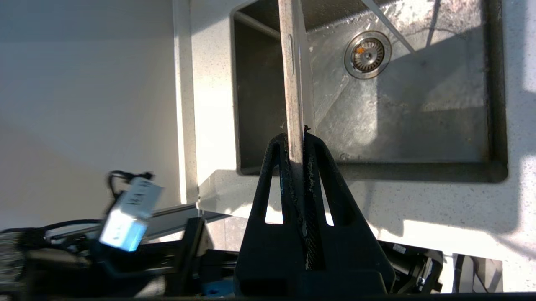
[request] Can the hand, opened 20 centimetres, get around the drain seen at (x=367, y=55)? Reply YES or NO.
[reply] YES
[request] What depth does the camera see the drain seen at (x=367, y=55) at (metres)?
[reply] 0.658
